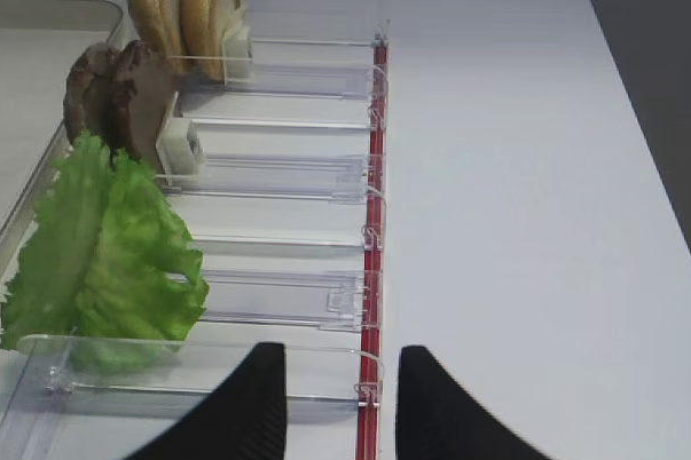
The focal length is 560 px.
### Which way to the lettuce from the tool tip, left or right?
left

### Suppose you drive the end effector forward by 0.4 metres. Would you still come up short of the lettuce? (Y/N)
N

### Determine the left-right offset of the red strip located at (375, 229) from the fingertips. [meters] A rough figure will do. Leave out the unit. Positive means right.
0.02

### What distance is the red strip from the camera at (meters)? A rough figure will do. Leave out the unit.
0.37

